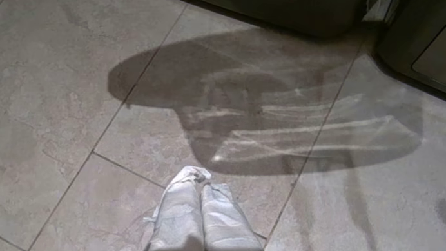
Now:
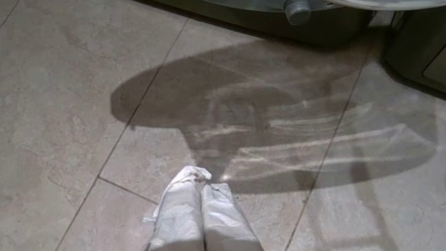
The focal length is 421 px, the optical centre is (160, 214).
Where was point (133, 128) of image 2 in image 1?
[128, 106]
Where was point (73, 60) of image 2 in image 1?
[73, 38]
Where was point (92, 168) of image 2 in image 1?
[87, 143]
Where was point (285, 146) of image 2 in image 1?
[276, 131]
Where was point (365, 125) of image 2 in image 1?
[354, 115]
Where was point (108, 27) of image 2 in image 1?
[109, 7]
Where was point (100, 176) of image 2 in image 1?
[94, 151]
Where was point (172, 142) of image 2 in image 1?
[166, 121]
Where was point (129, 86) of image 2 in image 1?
[126, 65]
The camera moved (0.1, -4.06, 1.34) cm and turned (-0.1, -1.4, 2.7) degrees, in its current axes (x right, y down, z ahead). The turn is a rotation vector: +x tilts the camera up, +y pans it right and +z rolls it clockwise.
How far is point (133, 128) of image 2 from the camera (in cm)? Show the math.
Same point in image 1: (128, 106)
Lens distortion: small
Without the rotation = (128, 106) rotated by (0.1, 1.4, -2.7) degrees = (133, 107)
Shift in y = 107 − 128 = -21 px
Pixels from centre = 107 − 214 = -107 px
Depth = (focal length × move down − pixels from centre × move ahead) ÷ shift = (421 × (-4.06) − (-107) × 1.34) ÷ (-21) = (-1709.26 − (-143.38)) ÷ (-21) = -1565.88 ÷ (-21) = 74.6 cm
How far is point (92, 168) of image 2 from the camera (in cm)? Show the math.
Same point in image 1: (87, 143)
Lens distortion: small
Without the rotation = (87, 143) rotated by (0.1, 1.4, -2.7) degrees = (94, 146)
Shift in y = 146 − 168 = -22 px
Pixels from centre = 146 − 214 = -68 px
Depth = (focal length × move down − pixels from centre × move ahead) ÷ shift = (421 × (-4.06) − (-68) × 1.34) ÷ (-22) = (-1709.26 − (-91.12)) ÷ (-22) = -1618.14 ÷ (-22) = 73.6 cm
